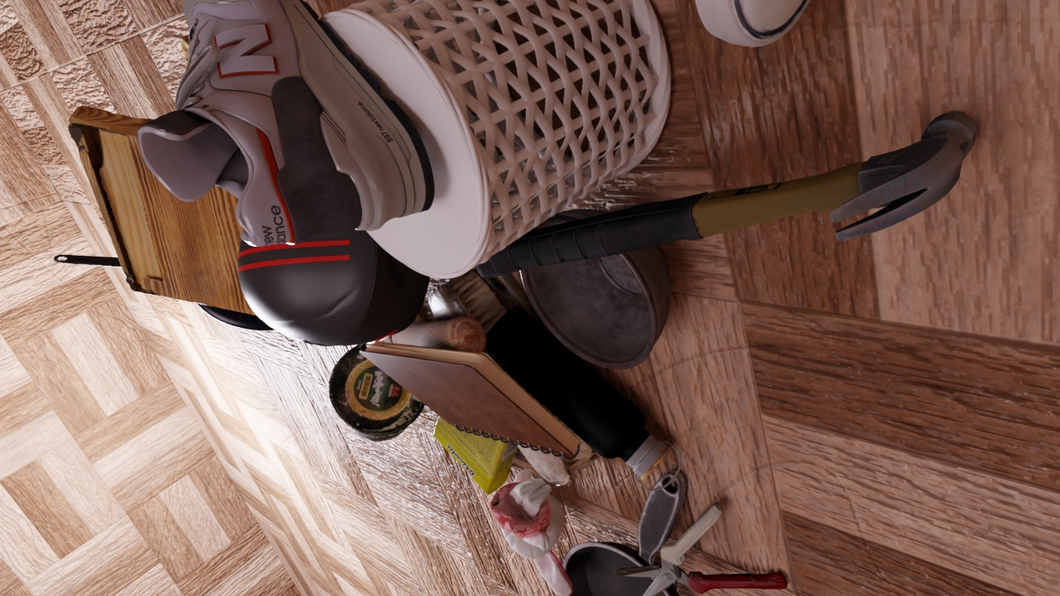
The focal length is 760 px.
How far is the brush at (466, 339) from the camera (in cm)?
86.1
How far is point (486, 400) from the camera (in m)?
0.782
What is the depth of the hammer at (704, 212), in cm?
48.6
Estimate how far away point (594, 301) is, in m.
0.609
